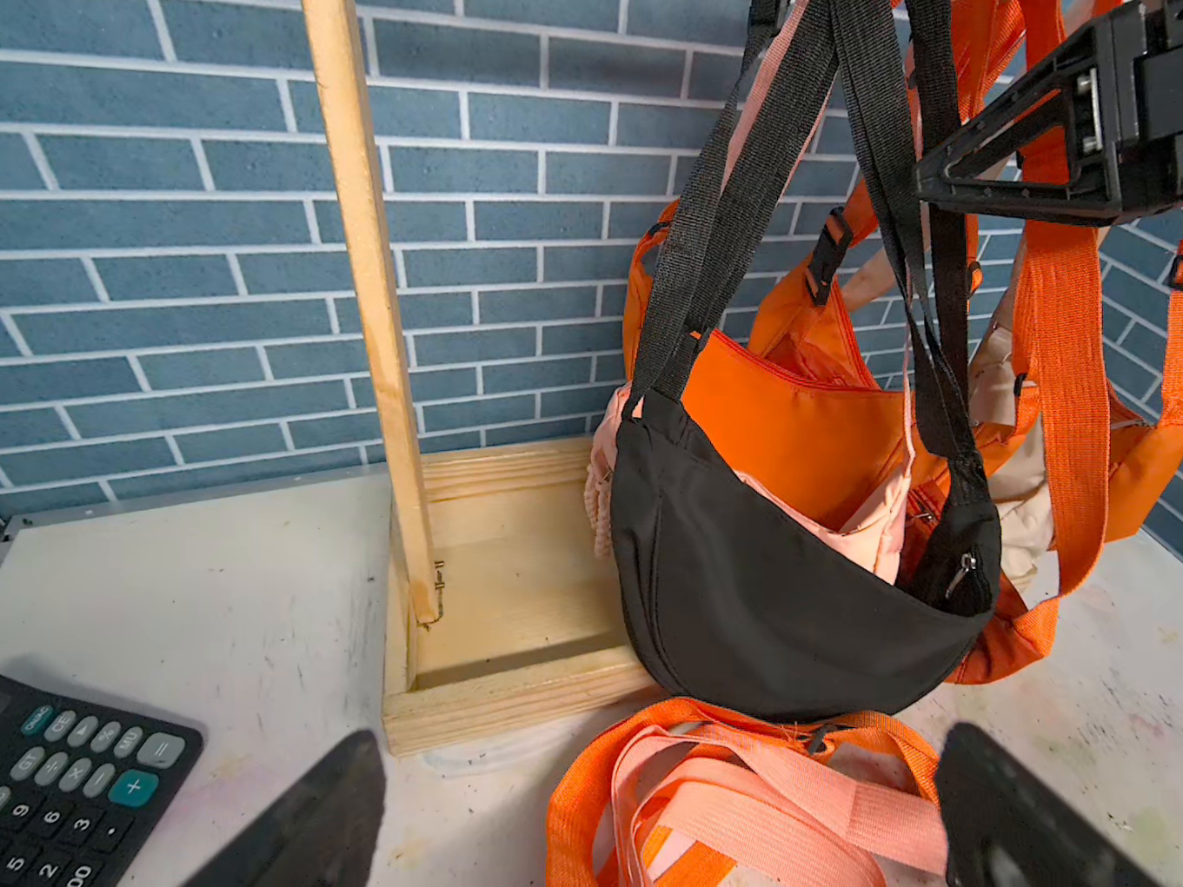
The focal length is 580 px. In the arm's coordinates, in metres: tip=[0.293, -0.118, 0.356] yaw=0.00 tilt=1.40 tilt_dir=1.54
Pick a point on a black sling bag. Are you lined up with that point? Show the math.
Black sling bag: pixel (747, 592)
Where the gripper would land if lowered vertically: below the picture
Gap right in the picture ≈ 0.090 m
Gap up in the picture ≈ 0.188 m
Picture right, in the arm's axes = (cos(yaw), sin(yaw)) = (cos(0.00), sin(0.00)) = (1.000, 0.000)
Picture up, in the arm's axes = (-sin(yaw), cos(yaw)) = (0.000, 1.000)
Move = gap right × picture right + gap up × picture up = 0.090 × (1.000, 0.000) + 0.188 × (0.000, 1.000) = (0.090, 0.188) m
Target = tip + move = (0.293, -0.118) + (0.090, 0.188) = (0.383, 0.070) m
Distance to move = √(0.090² + 0.188²) = 0.208 m
Lined up (within 0.02 m)? 0.208 ≥ 0.02, so no
